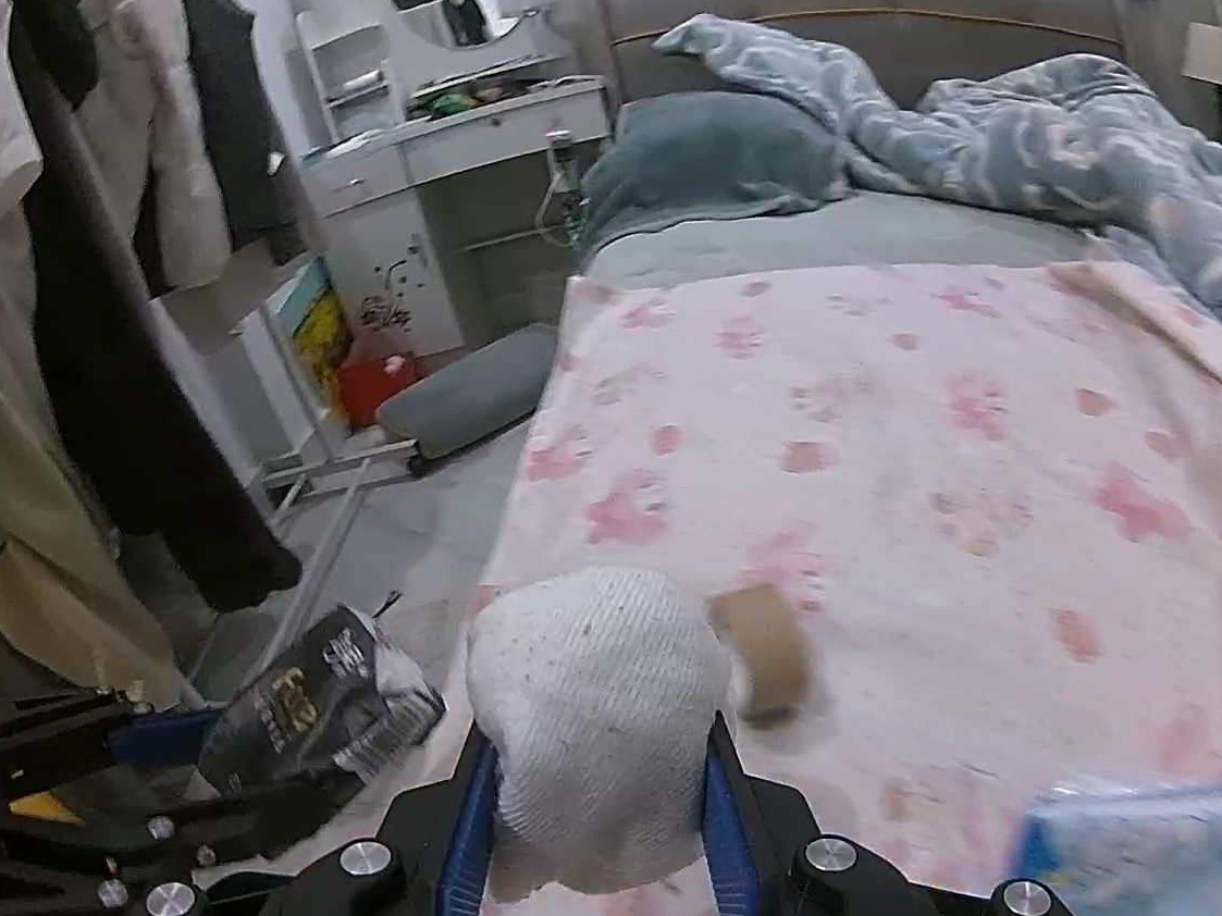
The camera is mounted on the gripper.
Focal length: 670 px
If I poke the blue tissue pack on its right side, will it slide toward the centre of the photo?
Answer:
yes
Setting something down next to the crumpled white tissue wad but not between the blue tissue pack and the crumpled white tissue wad, which side of the crumpled white tissue wad should it go, left or right?
Answer:
left
If a banner gradually covered the image from the bottom up, which of the crumpled white tissue wad or the blue tissue pack would be hidden first?
Answer:
the blue tissue pack
Sweeping your gaze up the frame from its lower edge, which would you notice first, the blue tissue pack or the crumpled white tissue wad?
Answer:
the blue tissue pack
